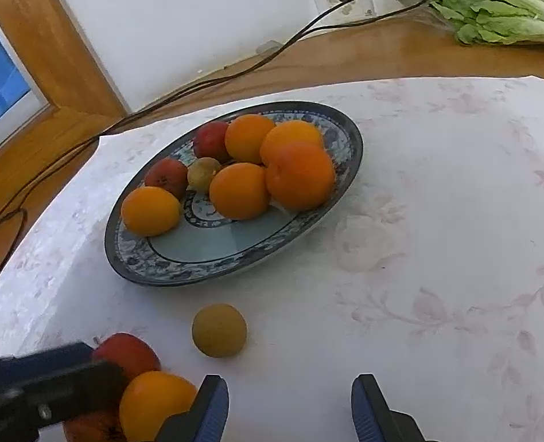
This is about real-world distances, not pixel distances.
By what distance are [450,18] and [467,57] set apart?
0.297 feet

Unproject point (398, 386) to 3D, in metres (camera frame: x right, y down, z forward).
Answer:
(0.047, 0.060, 0.114)

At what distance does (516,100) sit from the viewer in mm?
220

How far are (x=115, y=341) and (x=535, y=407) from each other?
0.17 meters

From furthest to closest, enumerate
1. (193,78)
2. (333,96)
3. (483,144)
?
(193,78)
(333,96)
(483,144)

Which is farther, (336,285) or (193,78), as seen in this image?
(193,78)

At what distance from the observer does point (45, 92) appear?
0.45m

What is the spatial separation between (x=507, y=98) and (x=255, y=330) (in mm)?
255

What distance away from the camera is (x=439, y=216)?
16.4 centimetres

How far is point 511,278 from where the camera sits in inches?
4.94

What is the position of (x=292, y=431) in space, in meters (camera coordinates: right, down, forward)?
(0.007, 0.077, 0.114)

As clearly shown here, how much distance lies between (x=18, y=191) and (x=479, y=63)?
2.286ft

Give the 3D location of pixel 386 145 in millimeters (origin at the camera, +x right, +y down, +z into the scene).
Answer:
(73, -52, 221)

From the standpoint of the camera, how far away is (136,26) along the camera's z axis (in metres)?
0.44

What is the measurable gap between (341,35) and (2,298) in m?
0.54

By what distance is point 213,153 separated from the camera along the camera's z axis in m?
0.25

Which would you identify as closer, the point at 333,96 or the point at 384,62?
the point at 333,96

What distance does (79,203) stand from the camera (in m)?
0.33

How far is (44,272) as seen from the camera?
10.43 inches

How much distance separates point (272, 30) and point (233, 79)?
0.12 metres

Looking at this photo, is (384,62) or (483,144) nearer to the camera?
(483,144)

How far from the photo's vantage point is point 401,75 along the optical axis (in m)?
0.31

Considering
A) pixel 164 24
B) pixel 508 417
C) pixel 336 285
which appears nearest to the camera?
pixel 508 417
